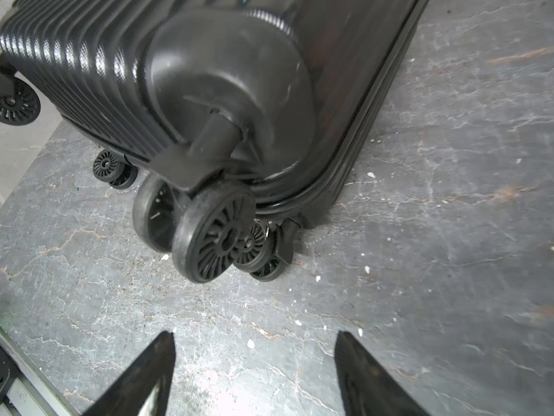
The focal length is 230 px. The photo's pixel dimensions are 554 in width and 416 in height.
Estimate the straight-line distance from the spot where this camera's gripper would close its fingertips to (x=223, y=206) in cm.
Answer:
5.4

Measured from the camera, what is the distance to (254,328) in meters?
0.253

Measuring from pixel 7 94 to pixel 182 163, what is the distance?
31.0 cm

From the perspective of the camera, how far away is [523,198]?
24.5 centimetres

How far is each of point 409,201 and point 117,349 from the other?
387 mm

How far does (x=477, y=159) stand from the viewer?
0.882 feet

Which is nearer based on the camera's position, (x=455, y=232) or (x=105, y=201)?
(x=455, y=232)

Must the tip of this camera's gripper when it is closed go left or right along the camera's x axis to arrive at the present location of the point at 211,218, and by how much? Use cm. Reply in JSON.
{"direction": "left", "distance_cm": 2.1}

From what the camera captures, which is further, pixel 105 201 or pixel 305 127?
pixel 105 201

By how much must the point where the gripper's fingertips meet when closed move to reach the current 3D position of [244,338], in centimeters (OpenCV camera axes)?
(-3.0, 8.2, 15.6)

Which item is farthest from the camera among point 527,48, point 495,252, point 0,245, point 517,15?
point 0,245

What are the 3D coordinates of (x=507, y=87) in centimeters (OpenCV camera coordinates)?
(26.5, -13.1, 29.3)

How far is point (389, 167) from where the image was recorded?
0.289m

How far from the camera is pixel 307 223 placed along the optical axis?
0.852 ft

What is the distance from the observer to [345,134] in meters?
0.170

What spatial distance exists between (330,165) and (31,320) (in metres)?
0.485

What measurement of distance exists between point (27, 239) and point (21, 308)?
4.98 inches

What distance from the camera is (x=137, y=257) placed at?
32.3 cm

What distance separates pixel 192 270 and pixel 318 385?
0.192 m

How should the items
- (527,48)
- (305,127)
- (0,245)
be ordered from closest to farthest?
(305,127) → (527,48) → (0,245)

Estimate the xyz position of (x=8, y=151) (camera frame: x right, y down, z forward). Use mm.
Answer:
(-654, -129, 512)

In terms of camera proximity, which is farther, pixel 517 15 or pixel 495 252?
pixel 517 15

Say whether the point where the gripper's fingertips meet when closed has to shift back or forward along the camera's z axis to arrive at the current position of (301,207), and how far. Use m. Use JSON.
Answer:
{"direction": "forward", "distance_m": 0.072}

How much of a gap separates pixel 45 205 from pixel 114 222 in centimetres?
20.2

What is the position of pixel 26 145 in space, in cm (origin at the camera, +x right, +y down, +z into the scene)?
(-63.8, -14.8, 53.8)

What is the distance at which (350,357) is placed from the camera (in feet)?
0.269

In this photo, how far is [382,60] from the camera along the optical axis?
0.602 feet
